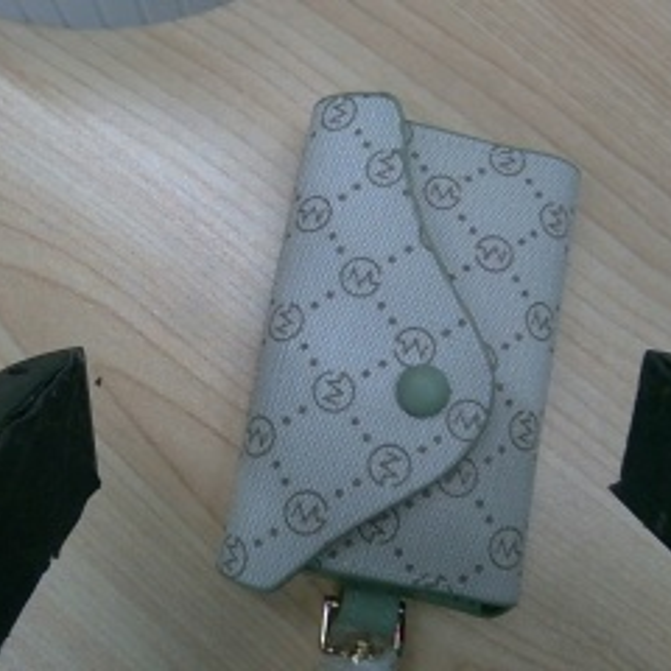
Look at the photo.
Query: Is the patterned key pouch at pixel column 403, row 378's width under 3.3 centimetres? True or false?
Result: false
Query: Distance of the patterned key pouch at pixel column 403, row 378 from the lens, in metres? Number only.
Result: 0.120
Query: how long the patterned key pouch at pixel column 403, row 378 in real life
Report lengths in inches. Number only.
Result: 3.9
